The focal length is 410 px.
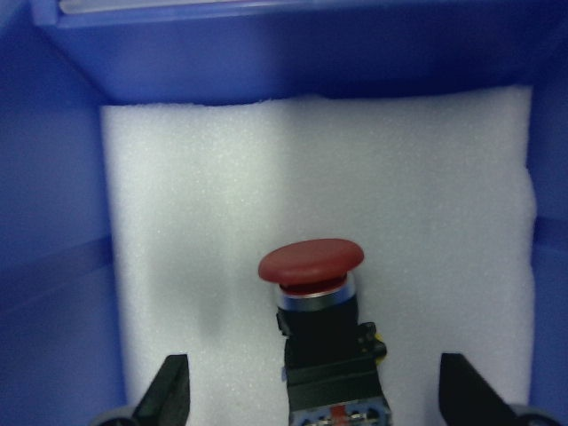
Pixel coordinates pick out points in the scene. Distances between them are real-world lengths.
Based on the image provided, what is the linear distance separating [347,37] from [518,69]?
7.0 cm

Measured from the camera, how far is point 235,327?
0.576 feet

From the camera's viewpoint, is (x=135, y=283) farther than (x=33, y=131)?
Yes

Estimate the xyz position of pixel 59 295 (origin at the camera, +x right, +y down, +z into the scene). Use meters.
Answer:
(-0.078, 0.027, 0.140)

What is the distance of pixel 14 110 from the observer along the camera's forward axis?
0.406 feet

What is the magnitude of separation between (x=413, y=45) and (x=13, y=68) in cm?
12.8

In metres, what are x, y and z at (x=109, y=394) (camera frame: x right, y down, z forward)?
(-0.072, 0.073, 0.167)

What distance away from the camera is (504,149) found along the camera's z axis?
165 mm

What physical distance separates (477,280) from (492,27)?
9.6 centimetres

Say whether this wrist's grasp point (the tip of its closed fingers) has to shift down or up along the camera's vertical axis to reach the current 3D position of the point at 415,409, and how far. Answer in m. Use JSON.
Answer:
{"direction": "down", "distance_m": 0.026}

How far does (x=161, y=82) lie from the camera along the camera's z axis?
6.22 inches

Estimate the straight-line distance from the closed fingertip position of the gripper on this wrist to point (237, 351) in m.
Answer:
0.037

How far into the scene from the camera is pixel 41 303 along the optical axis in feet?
0.434

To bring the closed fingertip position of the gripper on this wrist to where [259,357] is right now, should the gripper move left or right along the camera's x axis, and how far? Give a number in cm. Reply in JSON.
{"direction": "left", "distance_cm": 2.4}

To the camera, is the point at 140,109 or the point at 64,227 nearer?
the point at 64,227

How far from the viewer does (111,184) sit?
0.170 metres

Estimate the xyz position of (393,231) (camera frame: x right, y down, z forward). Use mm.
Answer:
(44, 7, 170)

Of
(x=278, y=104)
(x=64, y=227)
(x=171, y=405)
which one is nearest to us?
(x=171, y=405)

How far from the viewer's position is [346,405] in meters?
0.145

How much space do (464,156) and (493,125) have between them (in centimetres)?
1.6

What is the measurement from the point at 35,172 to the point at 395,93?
13.3 cm

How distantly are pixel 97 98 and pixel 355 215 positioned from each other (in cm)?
11.4

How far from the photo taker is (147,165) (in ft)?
0.558

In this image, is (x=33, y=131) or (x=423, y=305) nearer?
(x=33, y=131)

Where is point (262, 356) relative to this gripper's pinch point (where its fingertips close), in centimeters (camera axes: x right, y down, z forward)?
(-2.3, 0.3, 1.6)

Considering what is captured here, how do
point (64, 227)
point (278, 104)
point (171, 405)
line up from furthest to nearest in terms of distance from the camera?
point (278, 104) → point (64, 227) → point (171, 405)

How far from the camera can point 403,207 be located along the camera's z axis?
0.553ft
